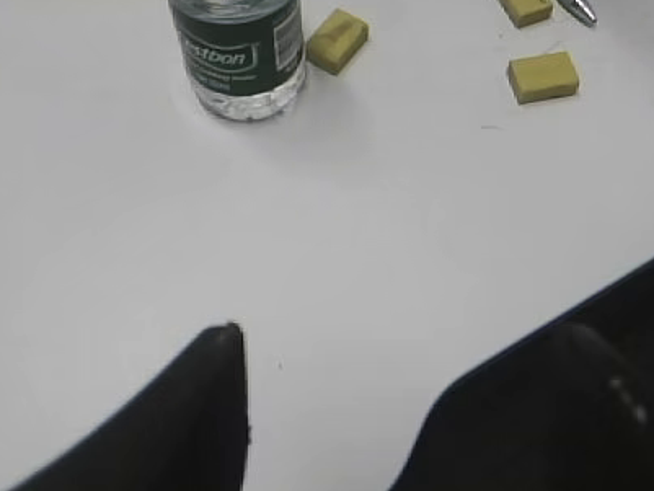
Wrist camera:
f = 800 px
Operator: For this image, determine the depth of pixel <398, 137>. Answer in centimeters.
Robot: 39.4 centimeters or so.
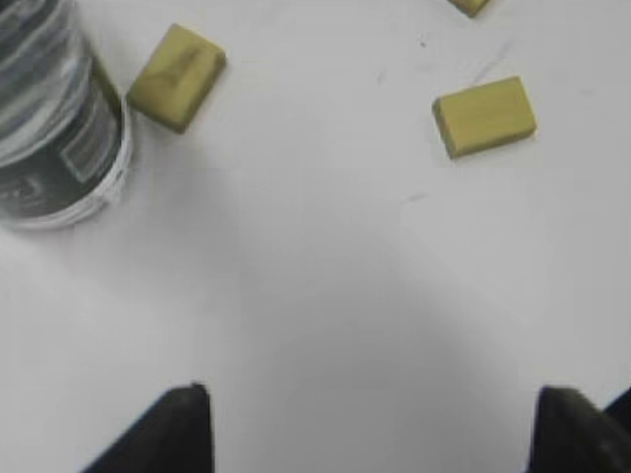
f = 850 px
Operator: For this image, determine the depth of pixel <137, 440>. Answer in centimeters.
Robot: 10.1 centimeters or so.
